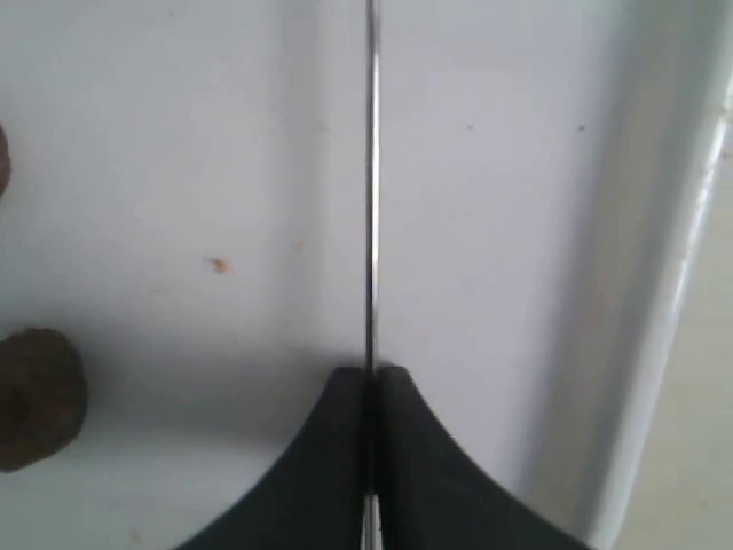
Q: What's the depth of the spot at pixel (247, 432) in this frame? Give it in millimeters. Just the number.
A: 125
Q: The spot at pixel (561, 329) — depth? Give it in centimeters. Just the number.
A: 11.8
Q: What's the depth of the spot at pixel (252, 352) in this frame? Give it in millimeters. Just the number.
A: 120
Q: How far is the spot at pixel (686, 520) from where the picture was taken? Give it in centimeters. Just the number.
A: 13.2
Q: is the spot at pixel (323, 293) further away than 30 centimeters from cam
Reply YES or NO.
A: NO.
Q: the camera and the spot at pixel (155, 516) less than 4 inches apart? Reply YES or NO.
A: NO.
